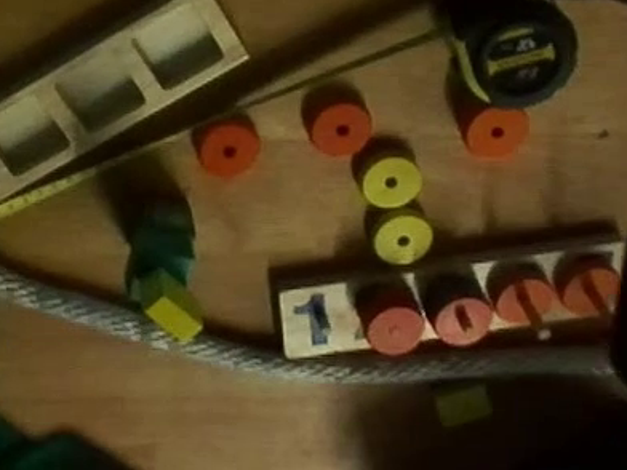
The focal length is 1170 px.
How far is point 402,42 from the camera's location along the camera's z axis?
67.7 centimetres

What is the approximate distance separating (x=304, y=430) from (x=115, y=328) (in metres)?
0.160

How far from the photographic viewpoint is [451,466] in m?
0.871

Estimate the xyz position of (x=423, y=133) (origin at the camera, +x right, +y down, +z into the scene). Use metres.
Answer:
(0.062, -0.061, 0.713)

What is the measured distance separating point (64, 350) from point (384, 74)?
27.6 cm

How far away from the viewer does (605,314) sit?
2.587ft

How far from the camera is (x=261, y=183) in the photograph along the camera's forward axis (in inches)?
28.27

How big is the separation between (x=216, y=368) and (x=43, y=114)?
0.221m

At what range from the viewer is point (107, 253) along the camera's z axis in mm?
729

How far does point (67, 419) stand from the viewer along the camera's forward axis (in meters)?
0.797

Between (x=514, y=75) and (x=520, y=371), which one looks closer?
(x=514, y=75)

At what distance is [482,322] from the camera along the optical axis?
75.0 centimetres

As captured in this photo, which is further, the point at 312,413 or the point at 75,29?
the point at 312,413

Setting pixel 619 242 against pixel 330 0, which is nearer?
pixel 330 0

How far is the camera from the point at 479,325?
2.465 feet

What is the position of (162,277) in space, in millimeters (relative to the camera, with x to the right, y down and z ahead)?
(-85, 24, 664)

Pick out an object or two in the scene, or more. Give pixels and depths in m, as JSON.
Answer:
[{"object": "side facing loose red tokens", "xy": [227, 146], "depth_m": 0.688}, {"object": "peg holder", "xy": [295, 314], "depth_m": 0.760}]

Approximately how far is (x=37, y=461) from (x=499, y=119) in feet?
2.040
